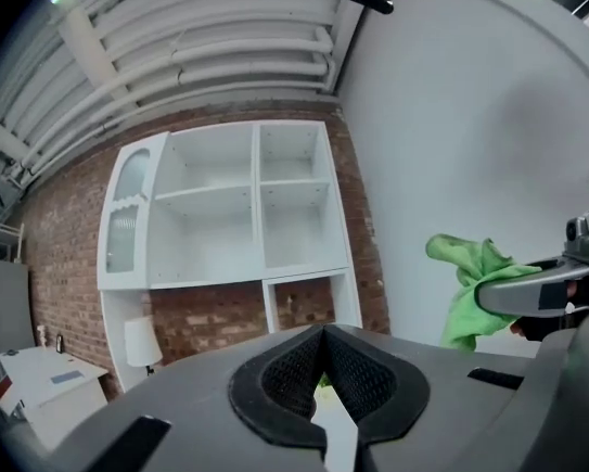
- What's the z-distance of pixel <305, 321> from the camera? A rough figure will do.
- About 75 centimeters from the camera.
- State how much farther from the camera pixel <329, 139> is than pixel <388, 224>. A rough figure will do.
- Depth difference is 26 centimeters.
- Estimate the distance between the camera and pixel <243, 155>. A rough figure will do.
- Approximately 82 centimeters.
- How far would I have to move to get from pixel <388, 224> to pixel <243, 155> in a straight line? A rough figure will do.
- I'd say 85 centimeters.
- For this image, determine the depth of pixel <357, 374>. A rough figure will do.
- 6 centimeters.
- Checking: how far is pixel <210, 193> from my camera right now? A rough figure will do.
- Roughly 58 centimeters from the viewpoint.
- I want to know how far pixel <365, 279> is from pixel <357, 374>. A rough figure will do.
- About 86 centimeters.
- What distance is pixel <365, 279> from the camera at? A rough figure will do.
- I'd estimate 83 centimeters.
